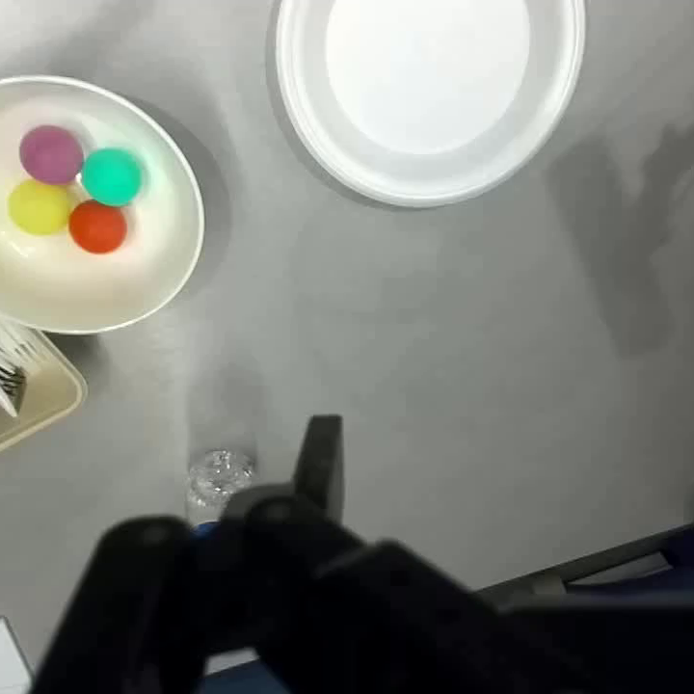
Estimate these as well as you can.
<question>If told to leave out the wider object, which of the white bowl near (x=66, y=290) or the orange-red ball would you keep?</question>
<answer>the orange-red ball</answer>
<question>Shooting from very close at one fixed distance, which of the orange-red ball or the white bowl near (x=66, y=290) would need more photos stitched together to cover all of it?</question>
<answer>the white bowl</answer>
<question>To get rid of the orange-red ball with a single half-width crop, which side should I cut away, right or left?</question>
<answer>left</answer>
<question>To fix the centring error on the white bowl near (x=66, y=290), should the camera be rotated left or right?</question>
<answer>left</answer>
